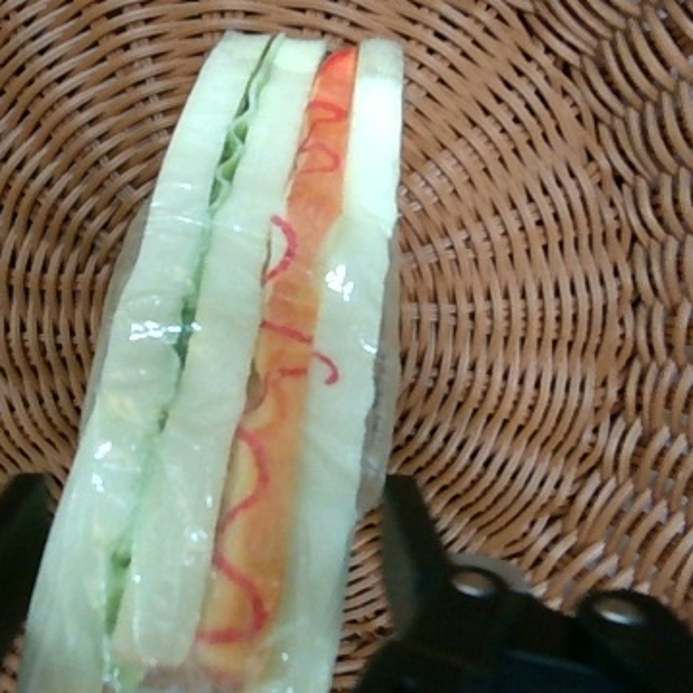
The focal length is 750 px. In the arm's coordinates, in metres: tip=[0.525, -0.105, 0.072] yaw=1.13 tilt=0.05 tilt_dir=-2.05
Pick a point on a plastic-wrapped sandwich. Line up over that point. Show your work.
Plastic-wrapped sandwich: at (238, 425)
Spot straight below the gripper: (220, 506)
Offset right in the picture ≈ 0.007 m
Offset up in the picture ≈ 0.031 m
Picture right, in the arm's axes = (cos(yaw), sin(yaw)) = (cos(1.13), sin(1.13)) = (0.427, 0.904)
Picture up, in the arm's axes = (-sin(yaw), cos(yaw)) = (-0.904, 0.427)
Move = offset right × picture right + offset up × picture up = 0.007 × (0.427, 0.904) + 0.031 × (-0.904, 0.427) = (-0.025, 0.020) m
Goal = tip + move = (0.525, -0.105) + (-0.025, 0.020) = (0.500, -0.085) m
Length of the move = √((-0.025)² + 0.020²) = 0.032 m
Already lined up (within 0.02 m)? 0.032 ≥ 0.02, so no
